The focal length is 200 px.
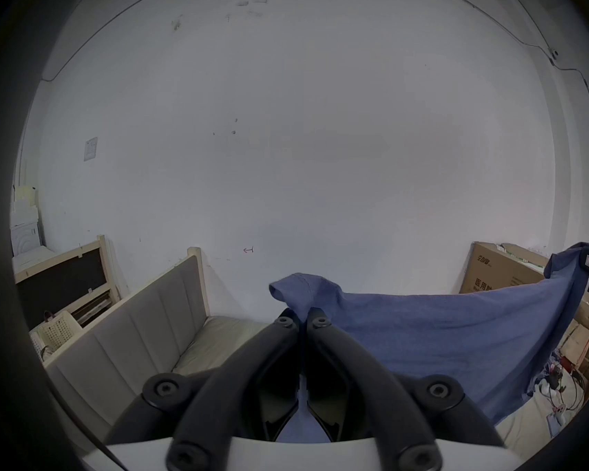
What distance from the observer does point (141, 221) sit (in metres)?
0.935

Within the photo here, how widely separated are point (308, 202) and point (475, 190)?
3.033ft

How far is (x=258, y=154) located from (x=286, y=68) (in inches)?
17.62

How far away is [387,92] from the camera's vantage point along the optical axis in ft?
2.193

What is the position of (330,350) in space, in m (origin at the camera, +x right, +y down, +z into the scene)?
(0.014, 0.047, 0.070)

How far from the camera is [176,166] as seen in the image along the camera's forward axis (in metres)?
0.841

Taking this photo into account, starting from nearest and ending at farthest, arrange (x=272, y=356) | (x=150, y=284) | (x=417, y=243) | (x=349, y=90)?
(x=272, y=356) → (x=150, y=284) → (x=349, y=90) → (x=417, y=243)

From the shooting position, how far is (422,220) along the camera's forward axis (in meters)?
0.806

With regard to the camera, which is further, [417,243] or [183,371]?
[417,243]

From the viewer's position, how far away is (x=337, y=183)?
2.632 feet

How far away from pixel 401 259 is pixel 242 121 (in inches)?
39.45

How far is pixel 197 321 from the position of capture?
0.847m

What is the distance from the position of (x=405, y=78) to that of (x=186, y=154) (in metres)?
1.147

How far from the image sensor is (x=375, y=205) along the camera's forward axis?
81.1 cm

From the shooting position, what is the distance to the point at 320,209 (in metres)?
0.837

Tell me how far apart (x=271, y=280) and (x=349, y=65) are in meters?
1.110

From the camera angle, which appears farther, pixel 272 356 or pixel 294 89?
pixel 294 89

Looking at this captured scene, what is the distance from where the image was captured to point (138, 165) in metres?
0.853

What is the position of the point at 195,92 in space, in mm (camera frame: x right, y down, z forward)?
(-519, -720, 735)

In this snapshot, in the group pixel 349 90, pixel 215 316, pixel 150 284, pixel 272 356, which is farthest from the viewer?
pixel 215 316

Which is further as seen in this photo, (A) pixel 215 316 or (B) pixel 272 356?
(A) pixel 215 316

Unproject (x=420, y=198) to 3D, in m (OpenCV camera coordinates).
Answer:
(0.590, -0.169, 0.781)

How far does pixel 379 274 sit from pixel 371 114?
752 millimetres
